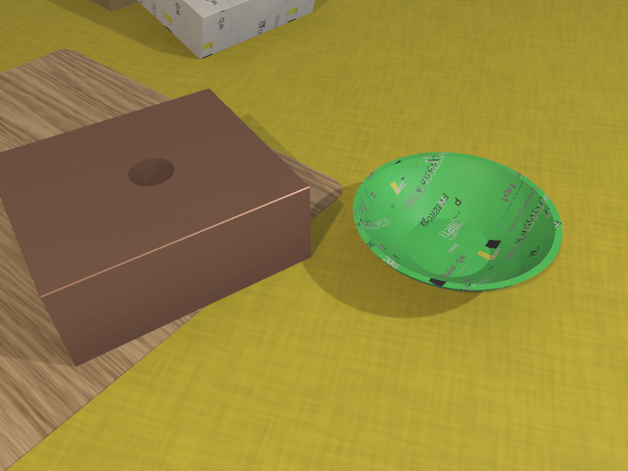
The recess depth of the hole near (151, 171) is 15 mm.
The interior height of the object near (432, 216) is 26 mm.
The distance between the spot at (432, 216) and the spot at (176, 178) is 149 mm.
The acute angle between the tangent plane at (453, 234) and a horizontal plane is 0°.
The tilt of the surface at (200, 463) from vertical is 90°.
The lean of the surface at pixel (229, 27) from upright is 17°.
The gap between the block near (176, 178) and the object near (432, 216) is 23 mm.
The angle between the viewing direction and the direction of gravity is 46°.
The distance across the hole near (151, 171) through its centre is 23 mm.
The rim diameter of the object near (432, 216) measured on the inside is 102 mm.
